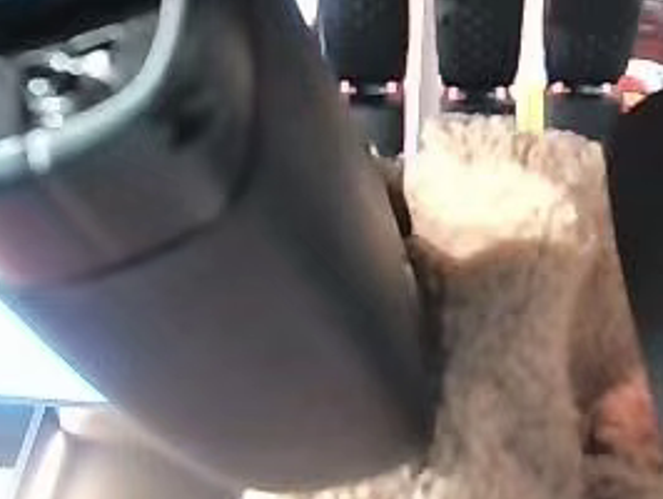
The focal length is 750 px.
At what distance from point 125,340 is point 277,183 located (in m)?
0.02

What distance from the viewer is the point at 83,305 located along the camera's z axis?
7.0 centimetres

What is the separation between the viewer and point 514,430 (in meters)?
0.09

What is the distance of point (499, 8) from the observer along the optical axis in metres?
0.12

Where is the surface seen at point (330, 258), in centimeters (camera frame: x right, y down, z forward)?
(0.0, 0.1, 7.5)

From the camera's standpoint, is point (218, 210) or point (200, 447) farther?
point (200, 447)

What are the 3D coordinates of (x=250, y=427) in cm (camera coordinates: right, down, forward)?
(-0.9, 1.9, 8.7)

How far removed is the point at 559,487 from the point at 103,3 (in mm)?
72

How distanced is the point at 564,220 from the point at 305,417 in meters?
0.04

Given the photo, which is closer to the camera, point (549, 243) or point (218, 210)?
point (218, 210)

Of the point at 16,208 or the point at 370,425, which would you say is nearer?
the point at 16,208

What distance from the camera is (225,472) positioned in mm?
94

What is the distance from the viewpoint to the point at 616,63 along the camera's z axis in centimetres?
11.9

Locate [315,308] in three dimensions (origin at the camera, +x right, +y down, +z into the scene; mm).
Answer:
(-2, 6, 76)

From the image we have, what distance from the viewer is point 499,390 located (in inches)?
3.56

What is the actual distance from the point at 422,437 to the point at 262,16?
0.05 metres

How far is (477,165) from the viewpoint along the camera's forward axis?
0.10 metres

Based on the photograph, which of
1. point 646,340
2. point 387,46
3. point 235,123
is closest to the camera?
point 235,123

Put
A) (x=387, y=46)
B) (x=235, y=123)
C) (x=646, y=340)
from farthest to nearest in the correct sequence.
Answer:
(x=387, y=46) → (x=646, y=340) → (x=235, y=123)

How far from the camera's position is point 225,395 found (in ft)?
0.27

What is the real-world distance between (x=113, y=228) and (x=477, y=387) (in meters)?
0.05

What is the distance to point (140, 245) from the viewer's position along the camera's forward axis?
0.210ft
